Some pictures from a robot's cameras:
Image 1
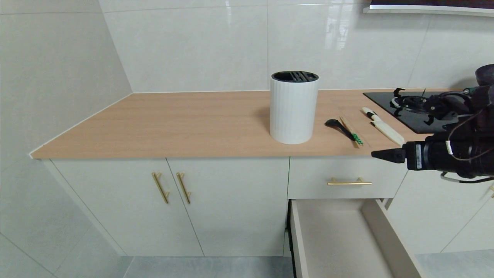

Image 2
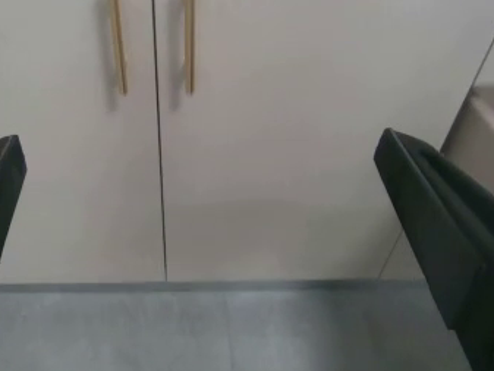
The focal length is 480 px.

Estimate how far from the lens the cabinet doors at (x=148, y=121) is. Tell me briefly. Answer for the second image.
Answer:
62.7 cm or so.
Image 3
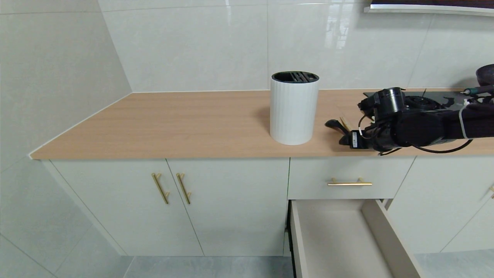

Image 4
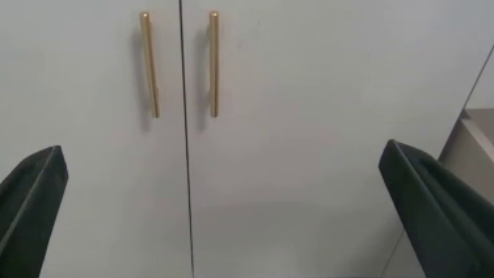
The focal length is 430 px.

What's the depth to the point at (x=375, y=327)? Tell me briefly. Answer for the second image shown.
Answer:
Estimated at 100.3 cm.
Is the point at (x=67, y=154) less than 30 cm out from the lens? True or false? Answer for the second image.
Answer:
false
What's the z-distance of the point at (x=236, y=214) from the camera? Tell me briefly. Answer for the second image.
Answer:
Roughly 78.9 cm from the viewpoint.
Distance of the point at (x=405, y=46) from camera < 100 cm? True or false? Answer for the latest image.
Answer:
true
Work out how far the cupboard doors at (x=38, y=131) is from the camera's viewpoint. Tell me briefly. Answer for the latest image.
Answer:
60.3 cm, roughly.
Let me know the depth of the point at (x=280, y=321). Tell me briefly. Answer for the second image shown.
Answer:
Approximately 98.7 cm.
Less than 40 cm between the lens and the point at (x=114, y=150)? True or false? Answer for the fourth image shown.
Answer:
false
